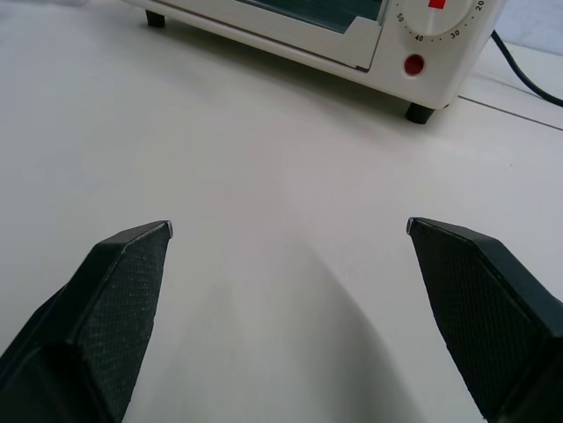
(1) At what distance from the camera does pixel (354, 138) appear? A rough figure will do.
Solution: It's about 24 cm away.
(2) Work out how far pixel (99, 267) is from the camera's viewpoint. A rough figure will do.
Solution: 7 cm or so.
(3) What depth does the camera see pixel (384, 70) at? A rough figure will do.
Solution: 23 cm, roughly.
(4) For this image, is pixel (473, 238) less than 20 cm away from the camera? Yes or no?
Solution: yes
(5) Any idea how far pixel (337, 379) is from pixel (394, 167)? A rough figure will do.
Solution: That's roughly 14 cm.
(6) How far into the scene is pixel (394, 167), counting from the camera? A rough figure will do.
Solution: The depth is 21 cm.
